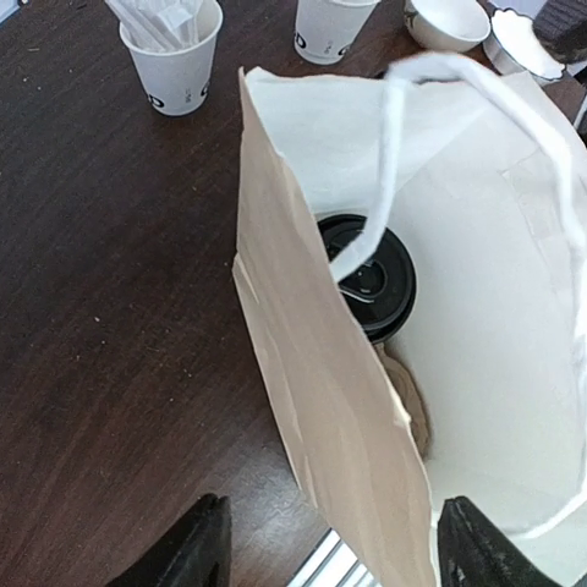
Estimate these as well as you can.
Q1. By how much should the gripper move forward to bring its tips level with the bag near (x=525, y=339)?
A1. The bag near (x=525, y=339) is 0.125 metres ahead.

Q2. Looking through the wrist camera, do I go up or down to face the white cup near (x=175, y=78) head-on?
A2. Go up.

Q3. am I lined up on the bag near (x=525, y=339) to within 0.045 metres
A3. no

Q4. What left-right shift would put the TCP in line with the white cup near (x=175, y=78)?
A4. 0.141 metres to the left, approximately.

